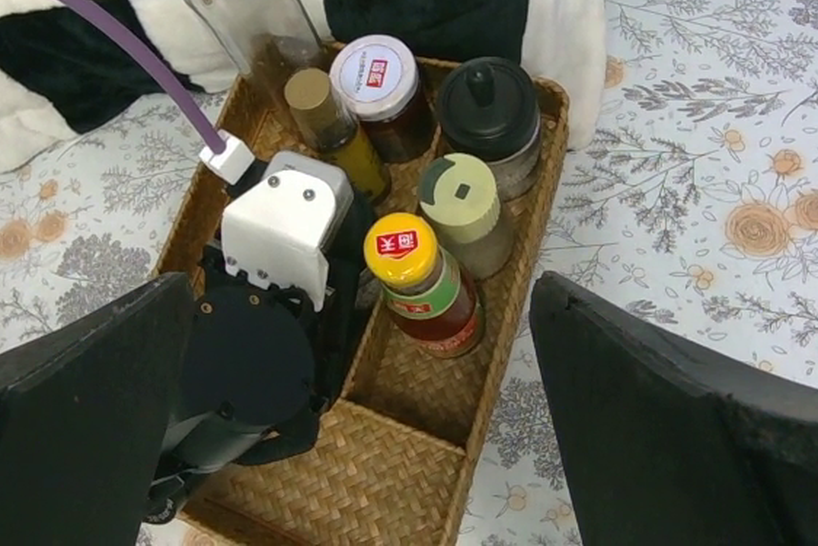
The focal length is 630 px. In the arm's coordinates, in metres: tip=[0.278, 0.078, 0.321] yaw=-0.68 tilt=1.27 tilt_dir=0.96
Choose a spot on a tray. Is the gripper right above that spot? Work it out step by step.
Tray: at (374, 488)
Spot straight below the gripper: (470, 396)
Gap right in the picture ≈ -0.068 m
Gap up in the picture ≈ -0.059 m
Picture right, in the arm's axes = (cos(yaw), sin(yaw)) = (cos(-0.68), sin(-0.68)) = (0.778, -0.629)
Picture up, in the arm's axes = (-sin(yaw), cos(yaw)) = (0.629, 0.778)
Move = gap right · picture right + gap up · picture up = -0.068 · (0.778, -0.629) + (-0.059) · (0.629, 0.778) = (-0.090, -0.003) m
Goal = tip + move = (0.278, 0.078) + (-0.090, -0.003) = (0.188, 0.075) m
Distance to move = √((-0.090)² + (-0.003)²) = 0.090 m
Lined up (within 0.02 m)? 0.090 ≥ 0.02, so no
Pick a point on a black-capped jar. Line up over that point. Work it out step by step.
Black-capped jar: at (485, 101)
Spot straight below the gripper: (470, 396)
Gap right in the picture ≈ 0.030 m
Gap up in the picture ≈ 0.159 m
Picture right, in the arm's axes = (cos(yaw), sin(yaw)) = (cos(-0.68), sin(-0.68)) = (0.778, -0.629)
Picture up, in the arm's axes = (-sin(yaw), cos(yaw)) = (0.629, 0.778)
Move = gap right · picture right + gap up · picture up = 0.030 · (0.778, -0.629) + 0.159 · (0.629, 0.778) = (0.123, 0.105) m
Goal = tip + move = (0.278, 0.078) + (0.123, 0.105) = (0.401, 0.183) m
Distance to move = √(0.123² + 0.105²) = 0.162 m
Already lined up (within 0.02 m)? 0.162 ≥ 0.02, so no
